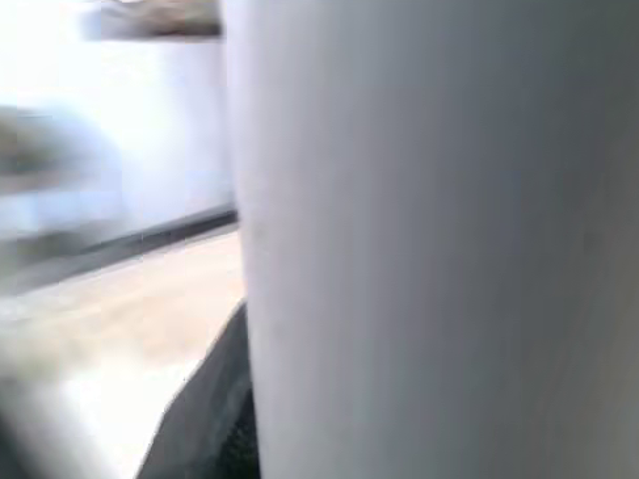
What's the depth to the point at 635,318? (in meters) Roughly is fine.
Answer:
From the viewpoint of this photo, the point at 635,318 is 0.05 meters away.
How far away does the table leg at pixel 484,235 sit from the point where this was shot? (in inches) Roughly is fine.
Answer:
From the lens, the table leg at pixel 484,235 is about 2 inches away.
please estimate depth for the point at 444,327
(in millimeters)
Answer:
The distance from the camera to the point at 444,327 is 49 millimeters.
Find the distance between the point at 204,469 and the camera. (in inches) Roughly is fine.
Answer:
The range from the camera to the point at 204,469 is 2 inches.
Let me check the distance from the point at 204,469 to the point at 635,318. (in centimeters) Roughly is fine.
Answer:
A straight line from the point at 204,469 to the point at 635,318 would be 5 centimeters long.
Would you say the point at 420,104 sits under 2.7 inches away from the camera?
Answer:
Yes
